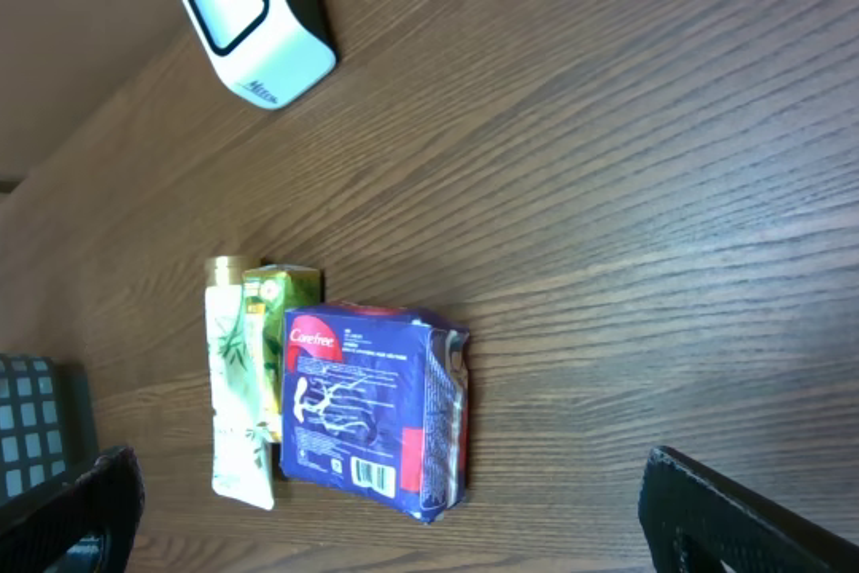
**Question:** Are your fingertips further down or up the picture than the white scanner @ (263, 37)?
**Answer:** Down

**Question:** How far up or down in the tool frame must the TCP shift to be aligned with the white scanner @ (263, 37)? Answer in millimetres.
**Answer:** Up by 80 millimetres

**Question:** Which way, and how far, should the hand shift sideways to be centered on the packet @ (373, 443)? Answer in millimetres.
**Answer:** Left by 10 millimetres

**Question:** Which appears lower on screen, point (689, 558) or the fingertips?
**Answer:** Point (689, 558)

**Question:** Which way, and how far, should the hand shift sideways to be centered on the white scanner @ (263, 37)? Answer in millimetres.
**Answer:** Left by 97 millimetres

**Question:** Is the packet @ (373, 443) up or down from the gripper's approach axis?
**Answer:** Down

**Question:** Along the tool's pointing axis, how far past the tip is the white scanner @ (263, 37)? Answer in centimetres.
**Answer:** 35.9 centimetres

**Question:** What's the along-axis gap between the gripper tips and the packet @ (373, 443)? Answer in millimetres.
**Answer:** 173 millimetres

